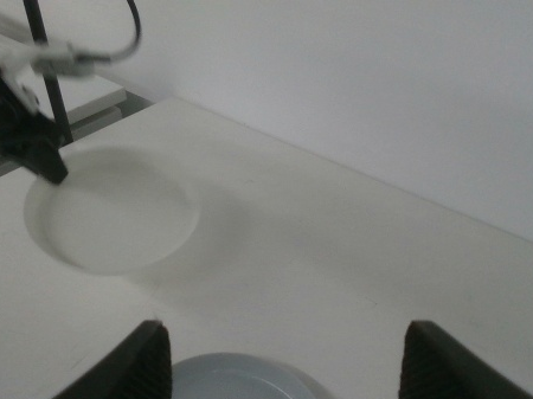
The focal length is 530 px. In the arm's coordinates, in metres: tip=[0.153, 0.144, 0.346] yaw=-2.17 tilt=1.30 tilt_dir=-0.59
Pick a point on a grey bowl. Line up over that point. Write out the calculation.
Grey bowl: pixel (237, 392)
Spot straight below the gripper: below the picture
Error right in the picture ≈ -0.035 m
Error up in the picture ≈ 0.225 m
Picture right, in the arm's axes = (cos(yaw), sin(yaw)) = (cos(-2.17), sin(-2.17)) = (-0.564, -0.826)
Picture up, in the arm's axes = (-sin(yaw), cos(yaw)) = (0.826, -0.564)
Move = error right × picture right + error up × picture up = -0.035 × (-0.564, -0.826) + 0.225 × (0.826, -0.564) = (0.206, -0.098) m
Target = tip + move = (0.153, 0.144) + (0.206, -0.098) = (0.359, 0.046) m
Distance to move = √(0.206² + (-0.098)²) = 0.228 m
Lined up already (within 0.02 m)? 0.228 ≥ 0.02, so no
